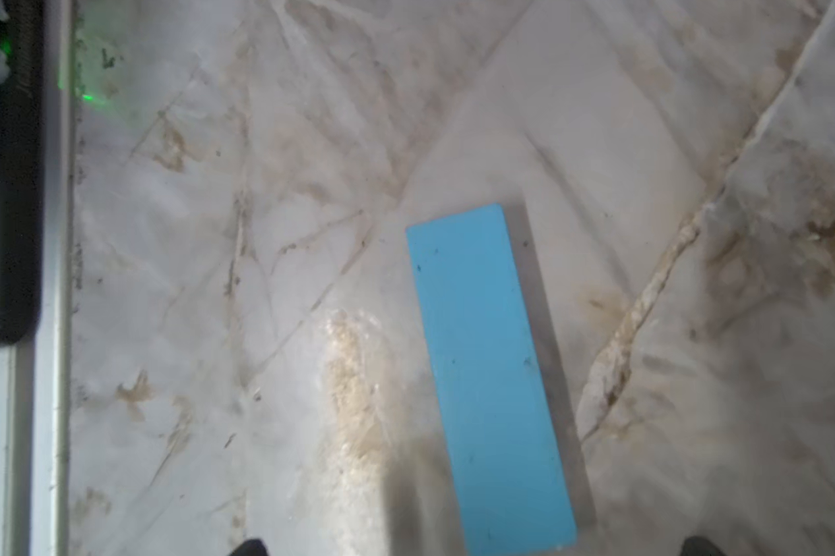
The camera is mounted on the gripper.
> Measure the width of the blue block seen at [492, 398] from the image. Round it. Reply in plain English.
The estimated width of the blue block seen at [492, 398] is 3 cm.
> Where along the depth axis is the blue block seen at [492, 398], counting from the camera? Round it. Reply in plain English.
The range from the camera to the blue block seen at [492, 398] is 12 cm.
